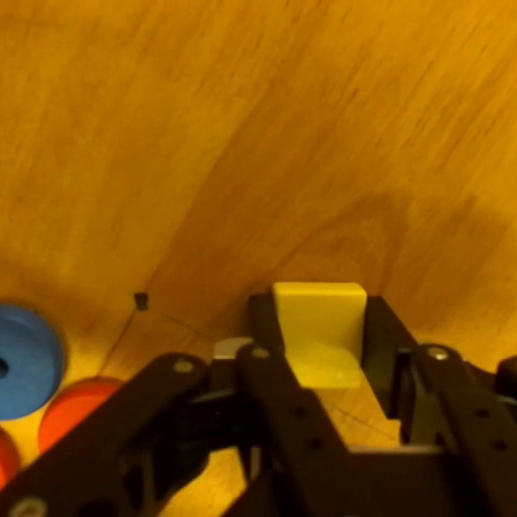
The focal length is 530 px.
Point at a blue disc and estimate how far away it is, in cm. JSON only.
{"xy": [3, 360], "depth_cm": 17.2}
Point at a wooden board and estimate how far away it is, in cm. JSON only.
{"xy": [60, 155], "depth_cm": 16.0}
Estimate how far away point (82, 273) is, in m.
0.169
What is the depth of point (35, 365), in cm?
16.6
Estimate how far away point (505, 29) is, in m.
0.153
